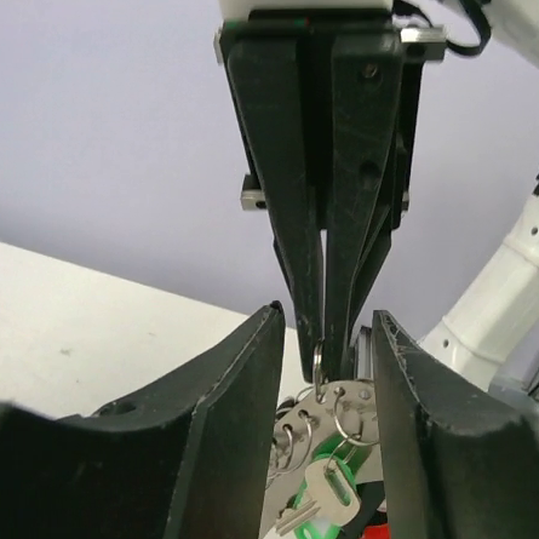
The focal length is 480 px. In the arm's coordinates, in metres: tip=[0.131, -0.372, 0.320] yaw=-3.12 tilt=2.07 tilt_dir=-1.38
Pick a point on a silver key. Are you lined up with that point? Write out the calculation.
Silver key: at (331, 498)
Where the gripper would land if lowered vertically: (273, 470)
Gap right in the image ≈ 0.023 m
Gap up in the image ≈ -0.004 m
Image right, in the arm's axes = (cos(yaw), sin(yaw)) = (cos(-3.12), sin(-3.12)) = (-1.000, -0.022)
Image up, in the arm's axes = (-sin(yaw), cos(yaw)) = (0.022, -1.000)
Move = gap right · image right + gap up · image up = 0.023 · (-1.000, -0.022) + (-0.004) · (0.022, -1.000) = (-0.023, 0.003) m
New position = tip + move = (0.131, -0.372) + (-0.023, 0.003) = (0.108, -0.369) m
Length of the move = √((-0.023)² + 0.003²) = 0.023 m
Lined up (within 0.02 m)? 0.023 ≥ 0.02, so no
